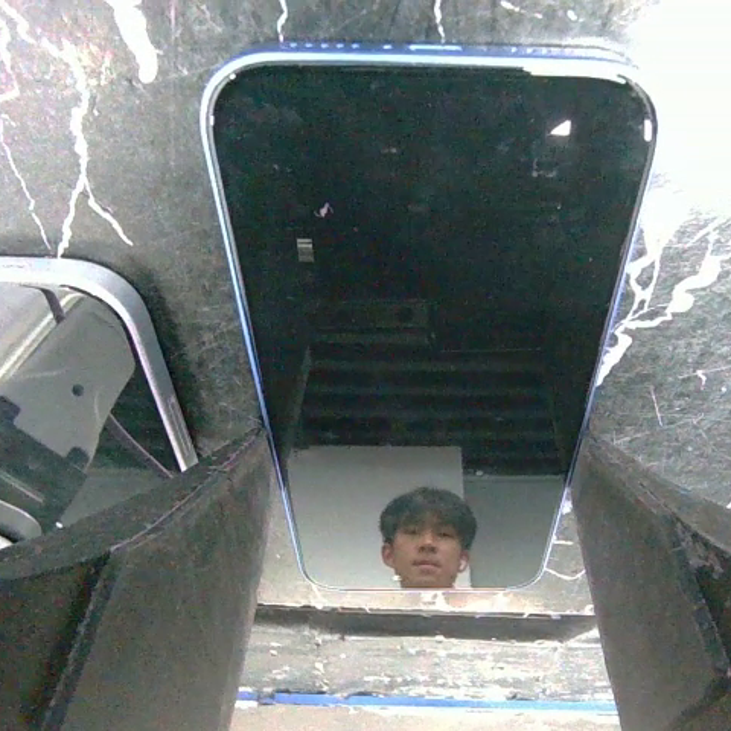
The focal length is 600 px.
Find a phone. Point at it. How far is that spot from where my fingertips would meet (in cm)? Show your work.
Where the fingertips would meet: at (424, 443), depth ~ 14.9 cm
Phone: at (428, 204), depth ~ 10.1 cm
Forward = object depth - fingertip depth = 10.1 - 14.9 = -4.8 cm
Right of the fingertips ~ 0.1 cm
Down from the fingertips ~ -4.6 cm
Total distance = sqrt(forward**2 + right**2 + down**2) = sqrt((-4.8)**2 + 0.1**2 + (-4.6)**2) = 6.6 cm
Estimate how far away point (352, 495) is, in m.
0.149
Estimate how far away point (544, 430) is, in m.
0.135
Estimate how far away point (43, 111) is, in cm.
9.6
